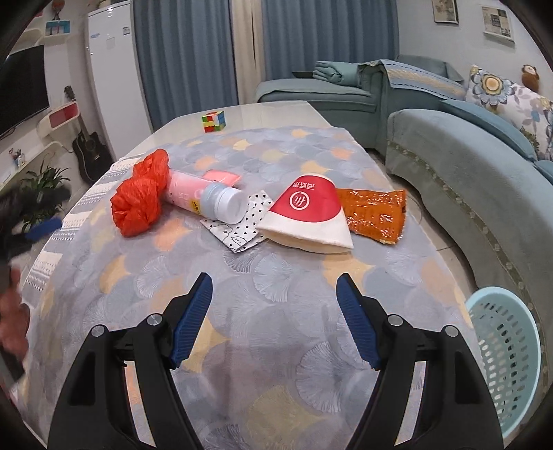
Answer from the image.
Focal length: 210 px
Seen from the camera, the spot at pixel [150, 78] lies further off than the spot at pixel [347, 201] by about 1231 mm.
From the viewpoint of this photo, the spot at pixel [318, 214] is 203 mm away.
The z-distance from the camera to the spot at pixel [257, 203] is 246 mm.
